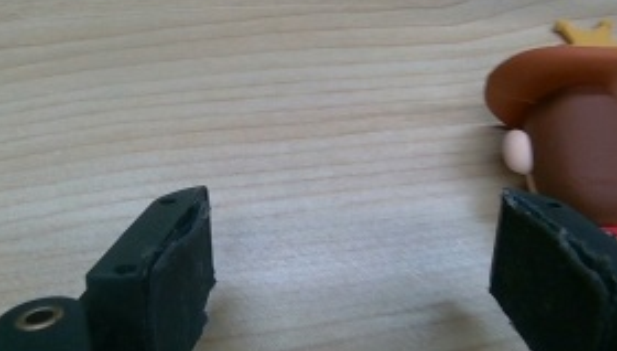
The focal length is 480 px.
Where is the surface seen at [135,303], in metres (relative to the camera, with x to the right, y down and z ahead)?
(-0.023, 0.017, 0.064)

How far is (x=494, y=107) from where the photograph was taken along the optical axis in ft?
0.435

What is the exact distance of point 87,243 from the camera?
0.117 m

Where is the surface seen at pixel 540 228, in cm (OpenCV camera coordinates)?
(3.9, 0.9, 8.0)

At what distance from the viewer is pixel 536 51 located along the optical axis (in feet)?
0.379

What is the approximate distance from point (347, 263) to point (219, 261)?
3.1 centimetres

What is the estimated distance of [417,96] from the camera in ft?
0.490

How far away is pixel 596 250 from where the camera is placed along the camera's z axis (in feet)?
0.230

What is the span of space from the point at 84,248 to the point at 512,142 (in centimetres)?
10.9

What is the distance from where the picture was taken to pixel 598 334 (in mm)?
66

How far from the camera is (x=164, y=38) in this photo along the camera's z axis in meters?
0.160

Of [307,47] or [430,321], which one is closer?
[430,321]

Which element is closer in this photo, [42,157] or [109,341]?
[109,341]

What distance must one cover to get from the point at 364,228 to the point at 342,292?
0.018 meters

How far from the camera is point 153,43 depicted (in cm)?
15.9

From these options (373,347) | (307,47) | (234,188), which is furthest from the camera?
(307,47)

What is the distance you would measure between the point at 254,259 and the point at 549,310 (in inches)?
2.59

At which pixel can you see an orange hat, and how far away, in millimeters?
(574,71), 113 millimeters
